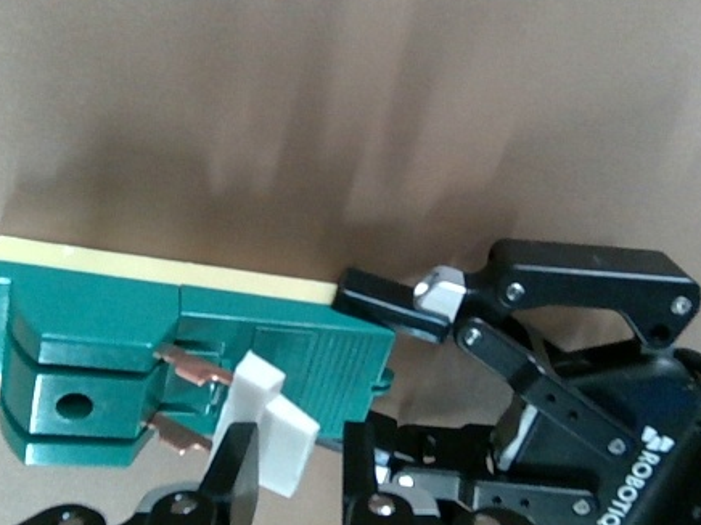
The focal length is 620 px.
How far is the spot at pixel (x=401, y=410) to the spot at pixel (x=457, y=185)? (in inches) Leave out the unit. 3.7
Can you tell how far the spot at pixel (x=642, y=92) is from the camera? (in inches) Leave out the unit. 8.1
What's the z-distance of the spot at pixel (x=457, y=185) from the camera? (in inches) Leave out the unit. 8.1
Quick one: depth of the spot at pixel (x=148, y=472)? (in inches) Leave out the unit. 9.1
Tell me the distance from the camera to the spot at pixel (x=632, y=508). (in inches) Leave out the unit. 8.0
